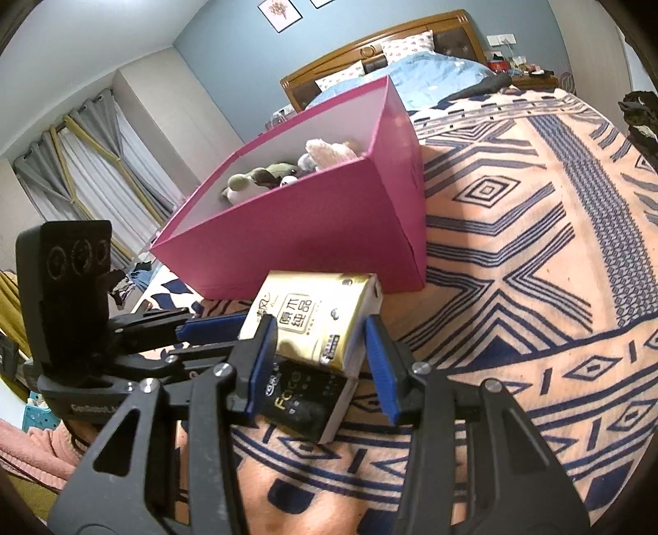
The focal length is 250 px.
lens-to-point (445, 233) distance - 18.5 cm.
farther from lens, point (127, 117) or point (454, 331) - Point (127, 117).
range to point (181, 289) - 38.2 cm.
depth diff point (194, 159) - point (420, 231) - 197.9 cm.
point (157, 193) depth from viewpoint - 218.4 cm.
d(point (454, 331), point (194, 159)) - 262.1 cm.
